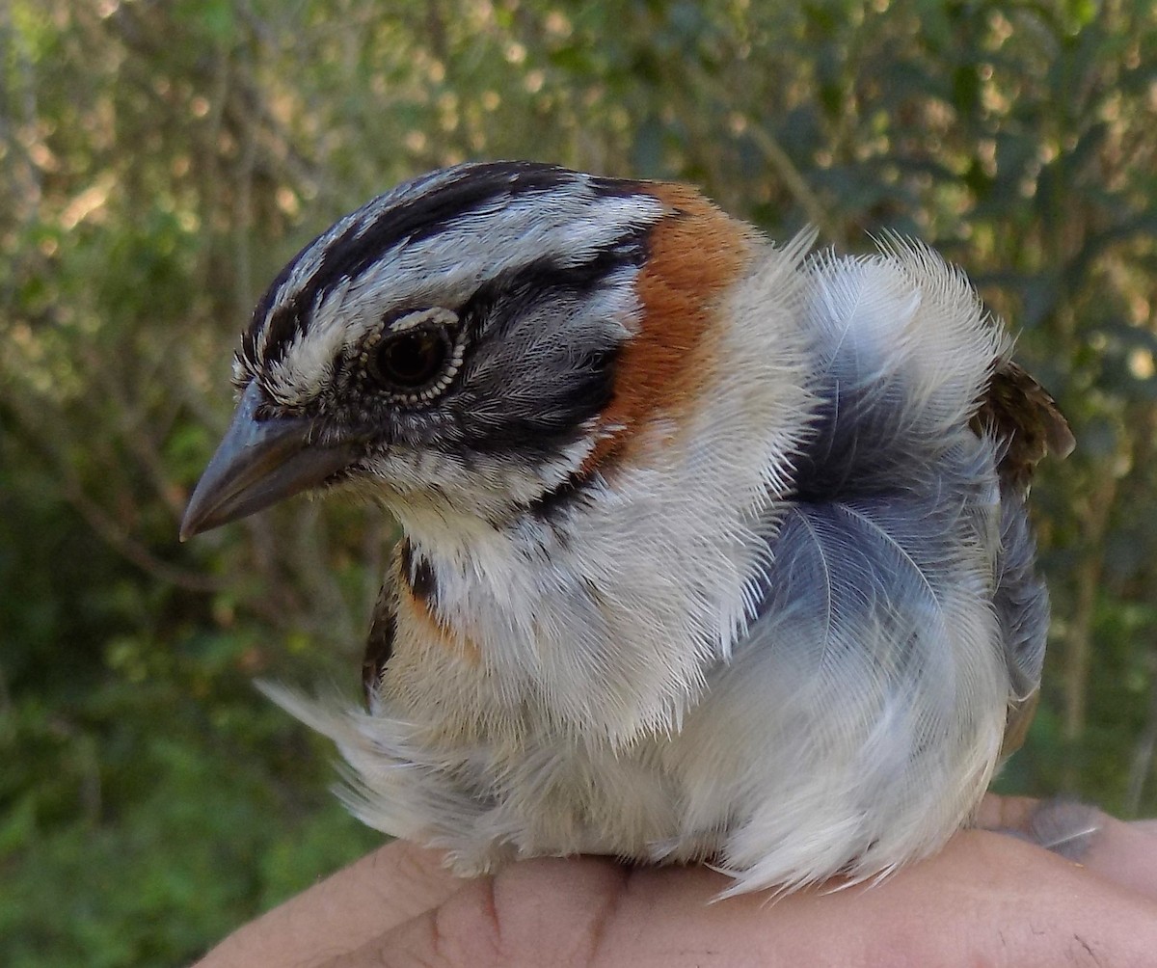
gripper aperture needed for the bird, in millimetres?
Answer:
53
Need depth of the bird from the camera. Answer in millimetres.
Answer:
92
